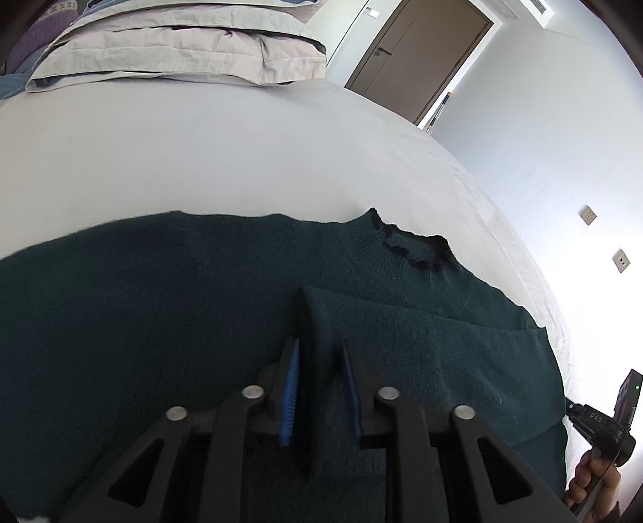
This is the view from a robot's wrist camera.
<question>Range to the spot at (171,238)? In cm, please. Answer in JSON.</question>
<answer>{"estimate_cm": 12.0}</answer>
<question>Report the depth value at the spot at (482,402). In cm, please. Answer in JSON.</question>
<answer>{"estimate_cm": 14.3}</answer>
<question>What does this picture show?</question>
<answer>A black gripper is held over a partly folded dark green sweater on a white, bed-like surface in a room with a brown door.</answer>
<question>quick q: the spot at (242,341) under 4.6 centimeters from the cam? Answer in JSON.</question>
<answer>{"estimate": false}</answer>
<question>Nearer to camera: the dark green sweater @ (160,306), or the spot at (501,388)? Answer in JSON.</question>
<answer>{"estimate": "dark green sweater @ (160,306)"}</answer>
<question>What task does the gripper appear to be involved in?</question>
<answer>Folding a sweater</answer>
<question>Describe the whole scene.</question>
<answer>A dark green sweater with a dark frilled neckline lies partly folded on a white surface that looks like a bed, with a black two-jaw gripper reaching over it. A stack of folded fabric sits at the far side, and a hand holding a black device shows at the right edge. Behind are white walls with two small wall plates and a brown door.</answer>
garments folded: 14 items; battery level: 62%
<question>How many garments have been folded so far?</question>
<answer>14 items have been folded.</answer>
